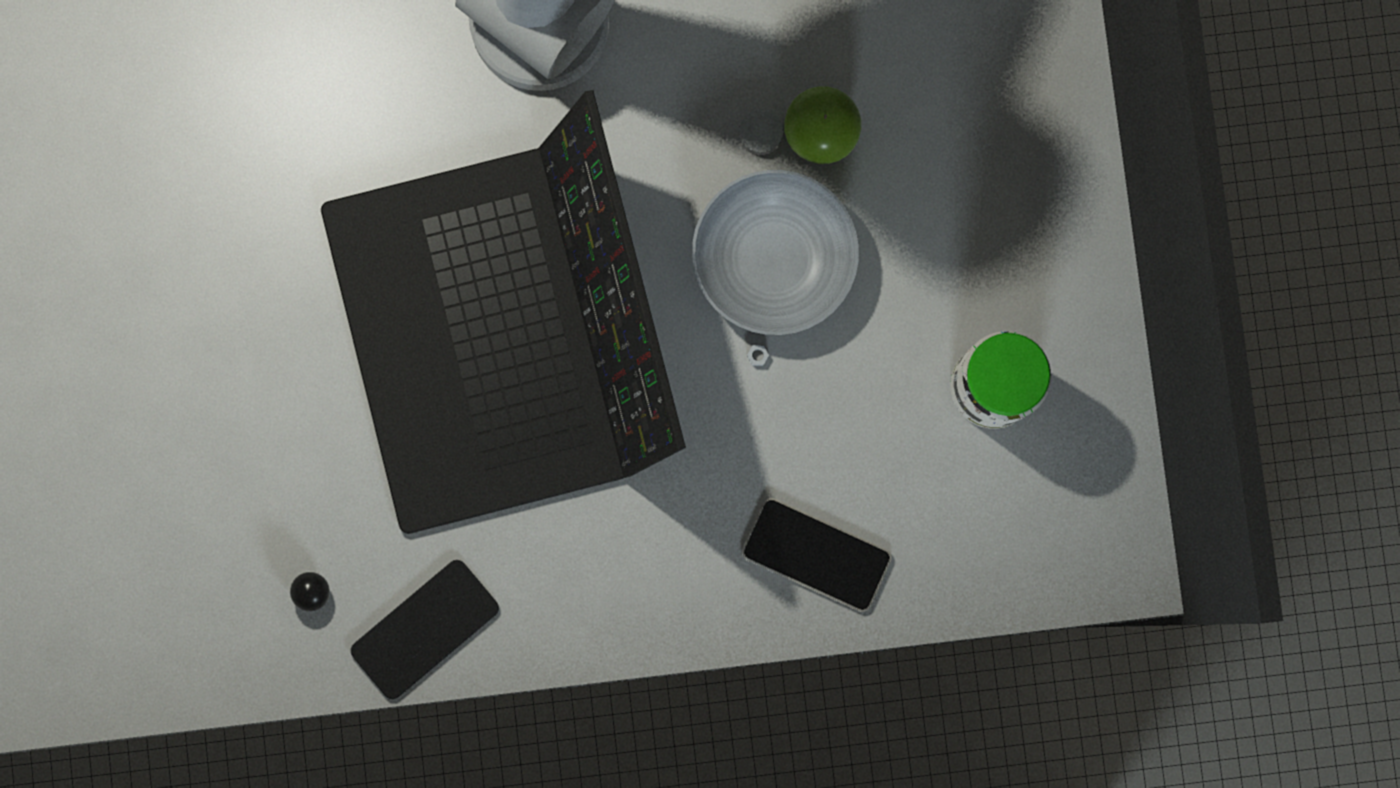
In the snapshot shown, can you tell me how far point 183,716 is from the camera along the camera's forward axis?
2.56 metres

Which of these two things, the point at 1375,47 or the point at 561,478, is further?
the point at 1375,47

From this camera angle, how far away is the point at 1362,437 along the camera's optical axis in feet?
11.63

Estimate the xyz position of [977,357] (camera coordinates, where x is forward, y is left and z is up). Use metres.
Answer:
(2.475, -0.269, 0.035)

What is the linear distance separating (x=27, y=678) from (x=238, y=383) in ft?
1.19

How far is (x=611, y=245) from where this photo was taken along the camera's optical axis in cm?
243.2

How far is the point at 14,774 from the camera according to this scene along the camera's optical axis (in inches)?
136.69

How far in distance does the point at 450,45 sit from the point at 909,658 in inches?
49.64

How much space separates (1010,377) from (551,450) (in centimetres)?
46.8

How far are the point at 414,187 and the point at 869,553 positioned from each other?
1.948 feet

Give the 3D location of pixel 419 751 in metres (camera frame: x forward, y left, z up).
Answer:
(3.483, 0.383, -0.488)

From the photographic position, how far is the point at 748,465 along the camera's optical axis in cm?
259.1

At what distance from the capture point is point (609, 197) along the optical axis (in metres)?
2.40

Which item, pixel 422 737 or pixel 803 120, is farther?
pixel 422 737

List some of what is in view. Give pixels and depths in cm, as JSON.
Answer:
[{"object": "ball", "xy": [309, 591], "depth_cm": 253.3}, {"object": "laptop", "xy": [503, 329], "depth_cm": 258.7}]

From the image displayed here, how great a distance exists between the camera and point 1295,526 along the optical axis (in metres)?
3.53

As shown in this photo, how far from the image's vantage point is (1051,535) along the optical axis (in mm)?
2589
